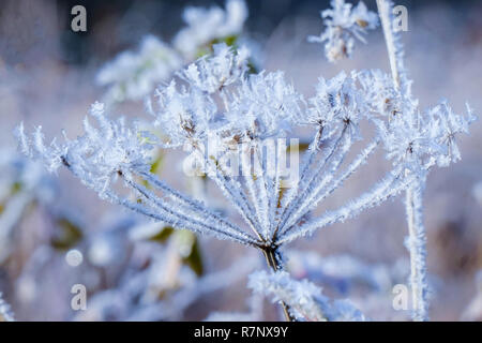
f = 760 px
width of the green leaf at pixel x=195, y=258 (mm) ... 6
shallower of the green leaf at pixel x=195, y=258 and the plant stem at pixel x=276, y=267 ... plant stem
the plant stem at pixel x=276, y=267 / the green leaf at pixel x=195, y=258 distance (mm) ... 132
